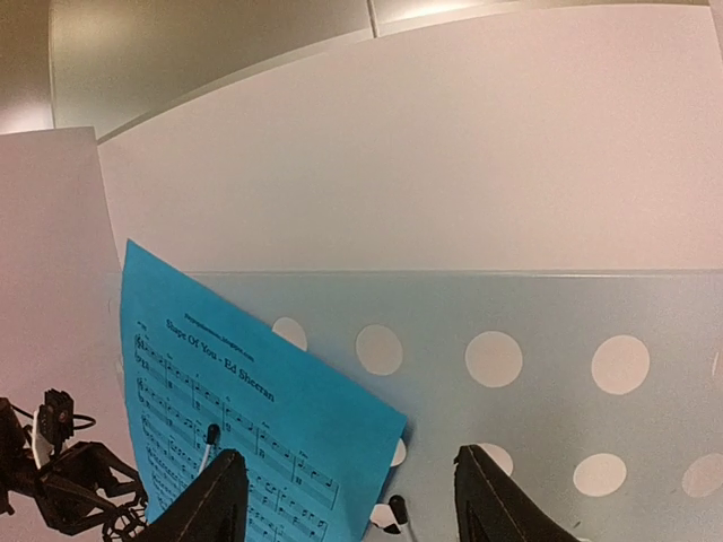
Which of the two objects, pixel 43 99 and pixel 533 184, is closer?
pixel 533 184

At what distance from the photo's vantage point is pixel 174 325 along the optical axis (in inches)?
8.25

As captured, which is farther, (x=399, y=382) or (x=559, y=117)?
(x=559, y=117)

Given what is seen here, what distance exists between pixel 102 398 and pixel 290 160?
670 mm

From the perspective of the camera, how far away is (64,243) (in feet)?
2.165

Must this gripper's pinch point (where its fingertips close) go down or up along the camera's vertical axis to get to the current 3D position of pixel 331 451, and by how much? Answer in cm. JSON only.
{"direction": "down", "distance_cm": 2.6}

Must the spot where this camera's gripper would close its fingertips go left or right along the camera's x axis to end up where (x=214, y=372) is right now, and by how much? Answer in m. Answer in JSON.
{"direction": "left", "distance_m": 0.075}

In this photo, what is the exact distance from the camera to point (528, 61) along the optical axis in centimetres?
40.8

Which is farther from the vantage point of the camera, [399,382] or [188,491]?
[399,382]

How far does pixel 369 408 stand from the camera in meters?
0.143

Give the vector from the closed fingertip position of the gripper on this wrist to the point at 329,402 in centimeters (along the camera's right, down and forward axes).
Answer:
(-0.9, 0.2, 6.0)

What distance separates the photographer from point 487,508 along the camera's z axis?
6.7 centimetres

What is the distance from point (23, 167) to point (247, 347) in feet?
2.483

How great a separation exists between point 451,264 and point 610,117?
295mm

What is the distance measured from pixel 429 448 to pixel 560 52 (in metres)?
0.485

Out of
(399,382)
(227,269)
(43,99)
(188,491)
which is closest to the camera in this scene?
(188,491)

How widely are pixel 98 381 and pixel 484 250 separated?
0.821m

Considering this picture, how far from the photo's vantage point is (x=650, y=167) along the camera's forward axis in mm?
381

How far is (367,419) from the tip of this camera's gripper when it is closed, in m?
0.052

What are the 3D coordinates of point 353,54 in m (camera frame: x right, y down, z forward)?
(-0.001, -0.308, 0.493)

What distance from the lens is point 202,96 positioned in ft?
1.944

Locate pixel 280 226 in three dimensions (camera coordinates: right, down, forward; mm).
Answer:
(-116, -73, 609)

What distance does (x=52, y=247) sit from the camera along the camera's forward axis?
63.2 centimetres

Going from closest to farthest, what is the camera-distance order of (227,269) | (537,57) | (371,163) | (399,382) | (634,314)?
1. (634,314)
2. (399,382)
3. (537,57)
4. (371,163)
5. (227,269)

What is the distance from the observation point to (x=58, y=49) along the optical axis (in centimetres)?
77.9

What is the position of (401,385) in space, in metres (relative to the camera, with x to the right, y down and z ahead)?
(0.017, 0.041, 0.136)

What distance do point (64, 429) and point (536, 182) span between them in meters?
0.609
